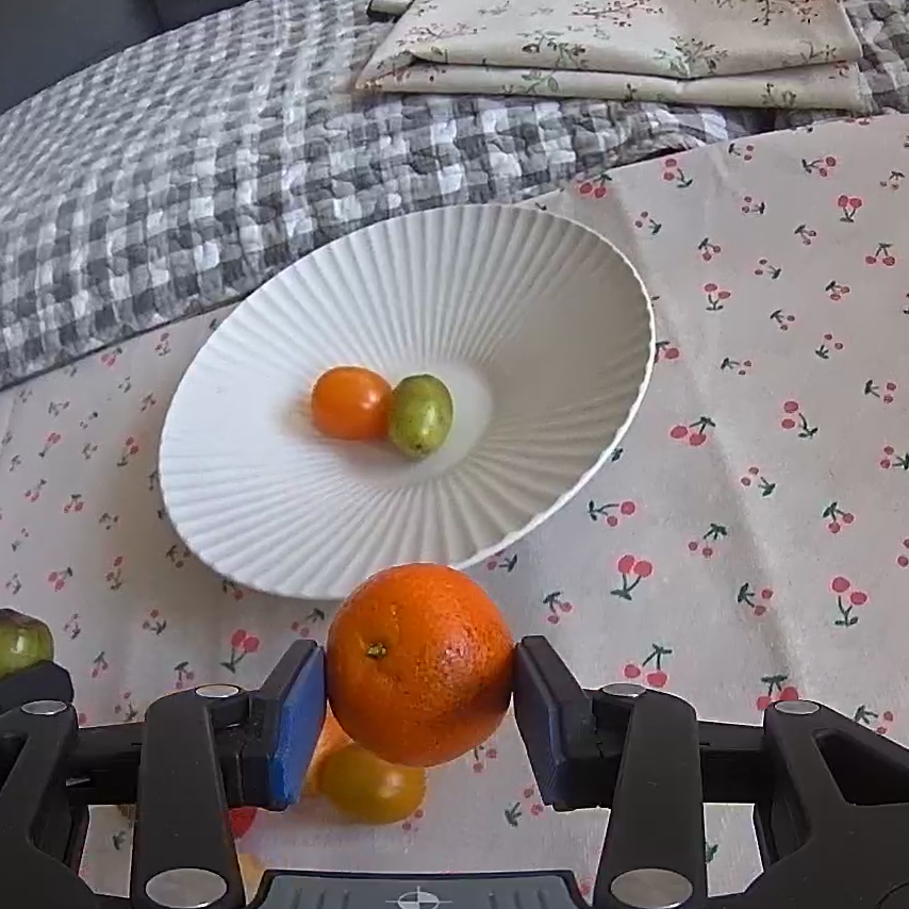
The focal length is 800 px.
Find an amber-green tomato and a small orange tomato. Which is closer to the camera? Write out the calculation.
Amber-green tomato: pixel (368, 789), depth ≈ 23.7 cm
Small orange tomato: pixel (351, 399), depth ≈ 34.1 cm
Compare the depths: 23.7 < 34.1
Closer: amber-green tomato
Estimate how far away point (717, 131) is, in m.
0.389
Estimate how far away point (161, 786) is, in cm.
7.3
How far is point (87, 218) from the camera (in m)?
0.495
